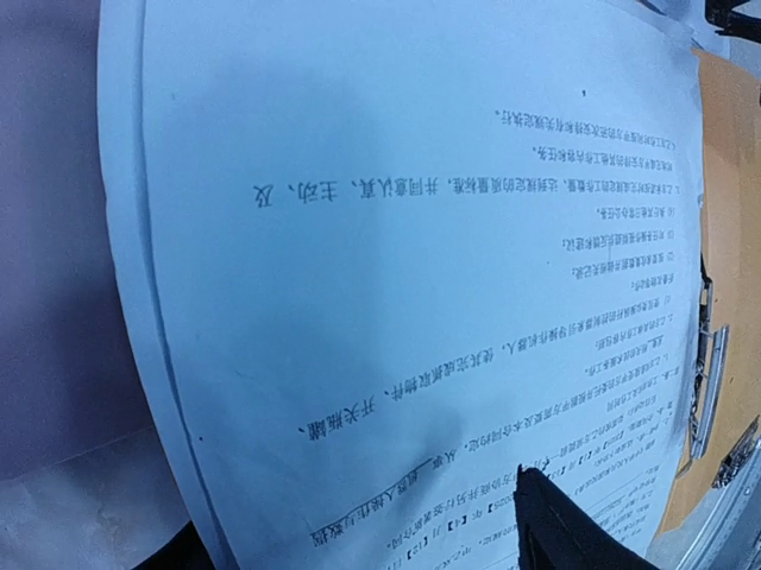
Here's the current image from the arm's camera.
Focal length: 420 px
The remaining forward travel before the fingers are even with the metal clip mechanism at (722, 475) is 3.1 inches.
For the TCP to aim directly at the metal clip mechanism at (722, 475), the required in-plane correction is 10.7 inches right and 6.0 inches down.
